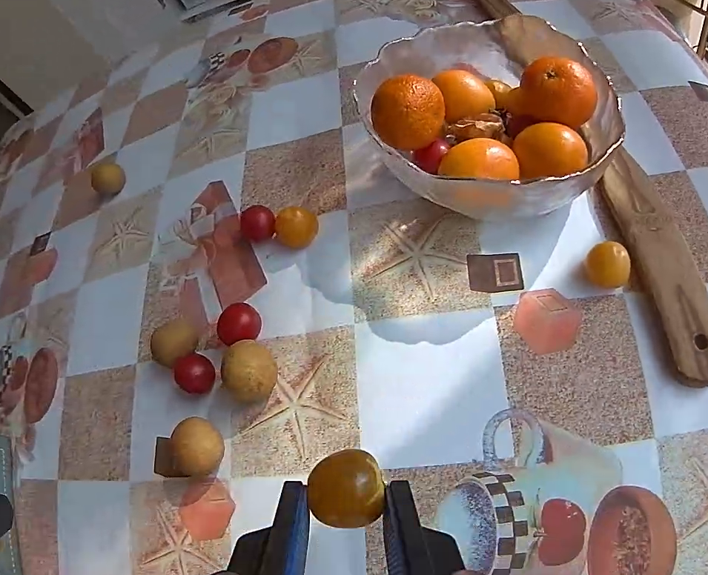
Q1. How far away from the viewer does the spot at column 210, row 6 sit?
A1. about 38.6in

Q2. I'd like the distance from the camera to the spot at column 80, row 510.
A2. about 7.9in

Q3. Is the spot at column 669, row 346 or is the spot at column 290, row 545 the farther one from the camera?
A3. the spot at column 669, row 346

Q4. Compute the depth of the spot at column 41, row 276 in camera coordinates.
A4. about 11.8in

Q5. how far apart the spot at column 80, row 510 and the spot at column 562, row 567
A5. about 9.7in

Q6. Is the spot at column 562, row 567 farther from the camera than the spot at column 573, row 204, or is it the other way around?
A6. the spot at column 573, row 204

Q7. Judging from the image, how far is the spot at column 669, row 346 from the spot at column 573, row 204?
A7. about 3.2in

